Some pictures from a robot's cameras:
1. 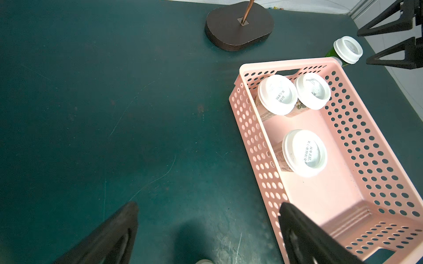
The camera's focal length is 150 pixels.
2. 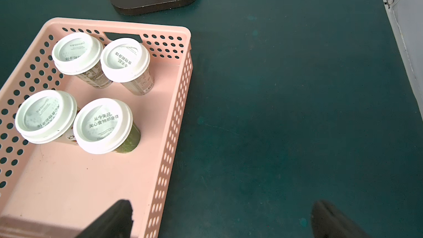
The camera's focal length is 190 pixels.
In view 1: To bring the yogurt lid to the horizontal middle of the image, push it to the left.
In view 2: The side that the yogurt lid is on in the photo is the left.
